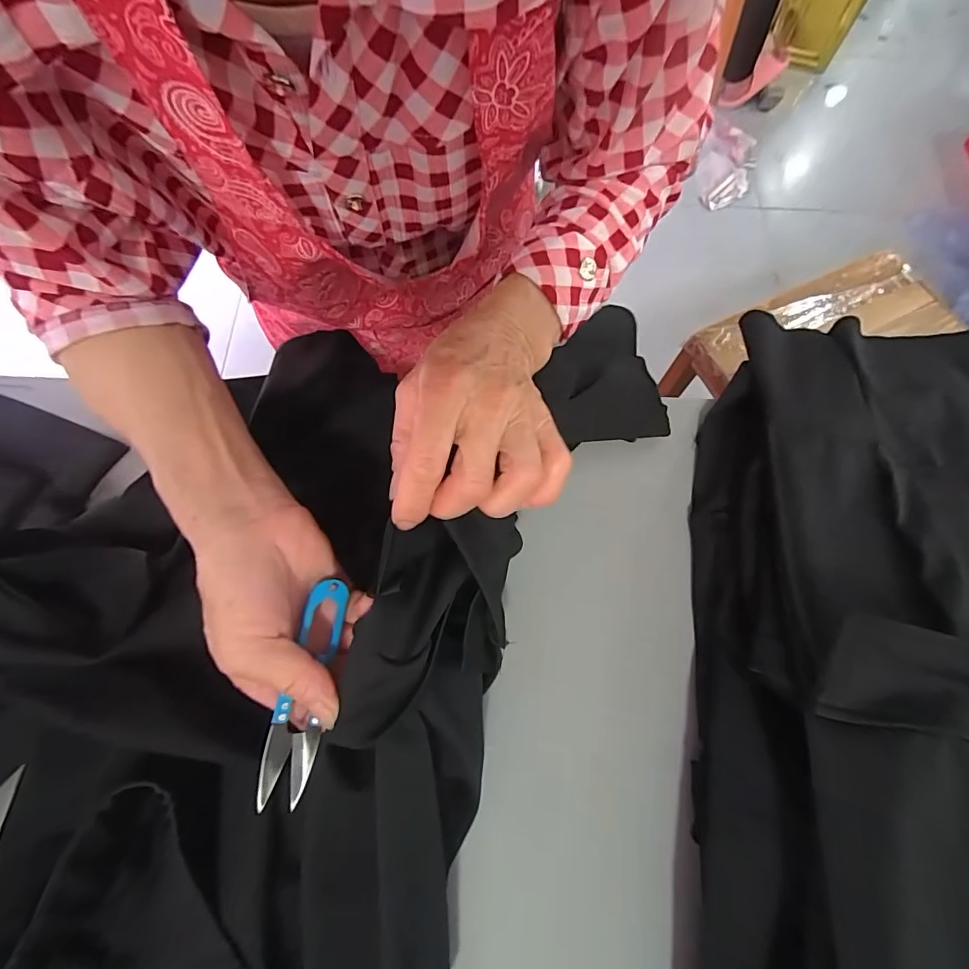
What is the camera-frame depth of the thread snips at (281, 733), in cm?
22.6
